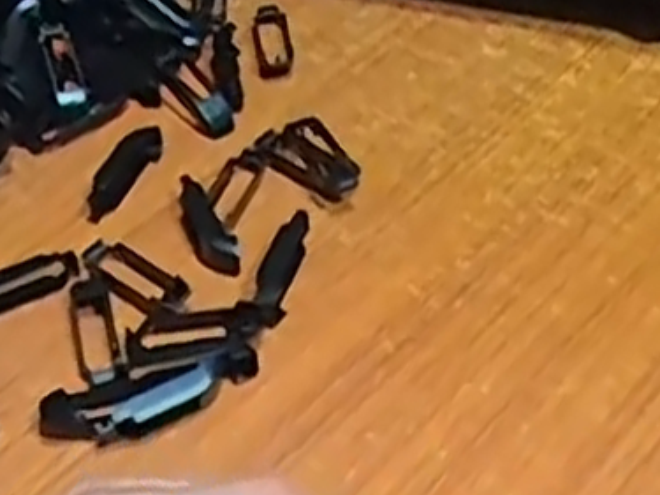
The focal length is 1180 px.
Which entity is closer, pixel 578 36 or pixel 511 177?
pixel 511 177

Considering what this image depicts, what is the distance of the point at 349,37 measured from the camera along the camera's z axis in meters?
0.62

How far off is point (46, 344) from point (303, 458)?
12.0 cm

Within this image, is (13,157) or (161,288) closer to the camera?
(161,288)

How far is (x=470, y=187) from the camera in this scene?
1.783 ft

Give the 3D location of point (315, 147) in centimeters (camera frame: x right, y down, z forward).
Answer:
(-0.7, -4.6, 54.5)

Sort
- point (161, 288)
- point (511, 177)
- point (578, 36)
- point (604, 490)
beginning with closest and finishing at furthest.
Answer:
point (604, 490)
point (161, 288)
point (511, 177)
point (578, 36)

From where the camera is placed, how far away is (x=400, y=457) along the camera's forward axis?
44.5 cm

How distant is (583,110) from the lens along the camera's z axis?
573 millimetres

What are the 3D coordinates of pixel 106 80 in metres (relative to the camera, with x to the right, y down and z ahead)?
(-0.112, -0.084, 0.590)

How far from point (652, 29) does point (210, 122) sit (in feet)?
0.74

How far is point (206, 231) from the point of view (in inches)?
20.00

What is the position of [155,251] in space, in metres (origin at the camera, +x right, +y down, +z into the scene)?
(-0.076, 0.002, 0.512)

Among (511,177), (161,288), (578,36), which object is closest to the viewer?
(161,288)

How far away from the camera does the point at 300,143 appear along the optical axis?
550 mm

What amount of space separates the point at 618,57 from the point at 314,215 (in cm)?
18.0

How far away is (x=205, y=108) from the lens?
22.64 inches

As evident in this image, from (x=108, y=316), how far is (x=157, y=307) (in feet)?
0.07

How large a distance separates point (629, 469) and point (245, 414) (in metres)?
0.14

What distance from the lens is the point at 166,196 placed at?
54.4cm

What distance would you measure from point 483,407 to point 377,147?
0.16 metres

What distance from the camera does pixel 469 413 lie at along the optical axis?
456mm

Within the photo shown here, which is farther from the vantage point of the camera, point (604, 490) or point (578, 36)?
point (578, 36)
